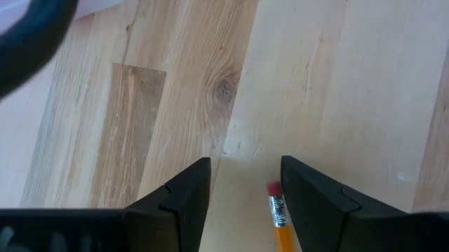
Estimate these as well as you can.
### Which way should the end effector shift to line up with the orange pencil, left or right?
Right.

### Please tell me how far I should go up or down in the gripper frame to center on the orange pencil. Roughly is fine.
Down 3 cm.

